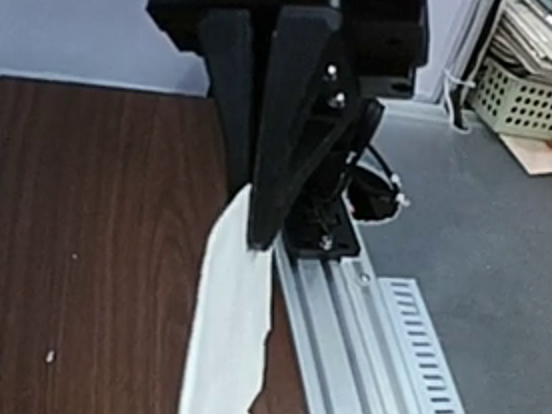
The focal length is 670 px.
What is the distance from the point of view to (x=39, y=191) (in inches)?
22.28

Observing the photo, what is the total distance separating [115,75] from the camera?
764 millimetres

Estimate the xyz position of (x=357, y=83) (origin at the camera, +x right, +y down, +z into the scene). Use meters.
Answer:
(0.031, -0.045, 0.247)

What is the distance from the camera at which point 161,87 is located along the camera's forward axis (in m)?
0.783

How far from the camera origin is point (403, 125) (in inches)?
32.04

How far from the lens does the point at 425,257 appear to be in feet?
2.072

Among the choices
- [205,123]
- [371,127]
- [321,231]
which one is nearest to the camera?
[371,127]

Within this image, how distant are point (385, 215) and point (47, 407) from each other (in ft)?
1.234

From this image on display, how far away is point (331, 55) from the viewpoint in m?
0.216

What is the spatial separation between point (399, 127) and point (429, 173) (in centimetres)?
8.8

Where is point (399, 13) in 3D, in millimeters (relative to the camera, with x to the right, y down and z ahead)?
(45, -69, 234)

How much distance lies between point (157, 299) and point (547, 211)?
0.478 m

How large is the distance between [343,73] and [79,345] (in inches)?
12.43

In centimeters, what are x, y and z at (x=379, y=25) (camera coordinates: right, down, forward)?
(3.9, -6.7, 24.2)

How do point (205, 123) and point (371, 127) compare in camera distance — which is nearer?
point (371, 127)

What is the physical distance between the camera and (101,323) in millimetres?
481

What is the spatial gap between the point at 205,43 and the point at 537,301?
0.516 metres

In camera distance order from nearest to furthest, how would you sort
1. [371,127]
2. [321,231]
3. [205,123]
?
[371,127] → [321,231] → [205,123]

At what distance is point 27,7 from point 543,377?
25.41 inches

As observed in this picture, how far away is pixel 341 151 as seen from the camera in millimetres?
595

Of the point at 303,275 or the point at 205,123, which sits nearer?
the point at 303,275

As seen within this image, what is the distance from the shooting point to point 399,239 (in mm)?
642
